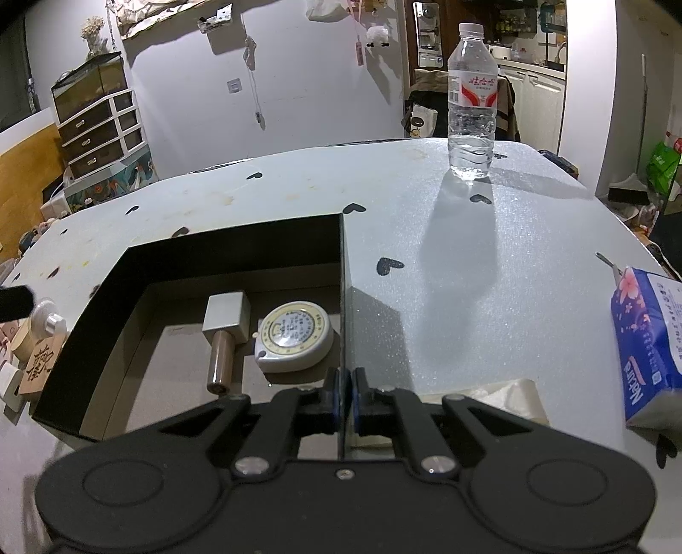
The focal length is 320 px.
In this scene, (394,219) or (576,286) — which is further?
(394,219)

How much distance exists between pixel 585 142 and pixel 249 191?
5.872ft

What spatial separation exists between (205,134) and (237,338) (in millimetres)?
1283

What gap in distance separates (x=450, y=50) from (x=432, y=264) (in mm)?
3421

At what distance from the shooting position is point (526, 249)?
283 mm

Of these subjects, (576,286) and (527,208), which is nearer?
(576,286)

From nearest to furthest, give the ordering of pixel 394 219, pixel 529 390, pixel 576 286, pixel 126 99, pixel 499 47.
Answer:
pixel 529 390, pixel 576 286, pixel 394 219, pixel 126 99, pixel 499 47

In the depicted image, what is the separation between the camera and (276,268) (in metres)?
0.254

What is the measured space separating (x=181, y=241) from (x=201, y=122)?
121.2cm

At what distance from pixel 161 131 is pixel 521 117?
2.309 m

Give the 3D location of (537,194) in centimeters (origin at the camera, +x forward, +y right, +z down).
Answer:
(36.4, 25.9, -13.8)

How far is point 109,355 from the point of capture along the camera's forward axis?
19.8cm

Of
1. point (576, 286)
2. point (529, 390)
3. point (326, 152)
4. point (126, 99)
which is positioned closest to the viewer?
point (529, 390)

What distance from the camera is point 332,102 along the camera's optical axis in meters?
1.095

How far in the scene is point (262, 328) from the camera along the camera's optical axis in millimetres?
221

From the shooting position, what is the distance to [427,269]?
274 mm

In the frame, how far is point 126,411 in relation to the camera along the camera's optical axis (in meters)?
0.190

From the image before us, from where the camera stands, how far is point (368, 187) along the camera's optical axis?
408 millimetres

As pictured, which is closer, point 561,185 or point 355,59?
point 561,185

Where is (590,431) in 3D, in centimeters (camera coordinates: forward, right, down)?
(14.6, 15.6, 8.8)

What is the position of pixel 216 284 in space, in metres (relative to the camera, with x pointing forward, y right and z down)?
(0.263, -0.116, -0.009)

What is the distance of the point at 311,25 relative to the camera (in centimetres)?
86.2

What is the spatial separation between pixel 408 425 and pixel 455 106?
0.422 metres
